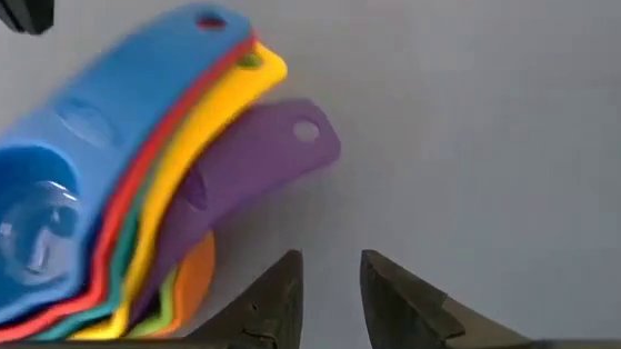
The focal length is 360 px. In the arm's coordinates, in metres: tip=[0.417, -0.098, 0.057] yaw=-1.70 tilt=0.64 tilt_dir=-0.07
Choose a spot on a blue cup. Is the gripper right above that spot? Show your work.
Blue cup: pixel (19, 226)
Going straight down, the gripper lands at: (328, 278)
Gap right in the picture: about -0.087 m
Gap up in the picture: about 0.009 m
Picture right, in the arm's axes = (cos(yaw), sin(yaw)) = (cos(-1.70), sin(-1.70)) = (-0.129, -0.992)
Picture up, in the arm's axes = (-sin(yaw), cos(yaw)) = (0.992, -0.129)
Move = gap right * picture right + gap up * picture up = -0.087 * (-0.129, -0.992) + 0.009 * (0.992, -0.129) = (0.020, 0.085) m
Goal = tip + move = (0.417, -0.098) + (0.020, 0.085) = (0.437, -0.013) m
Distance to move = sqrt(0.020^2 + 0.085^2) = 0.087 m
Lined up (within 0.02 m)? 0.087 >= 0.02, so no
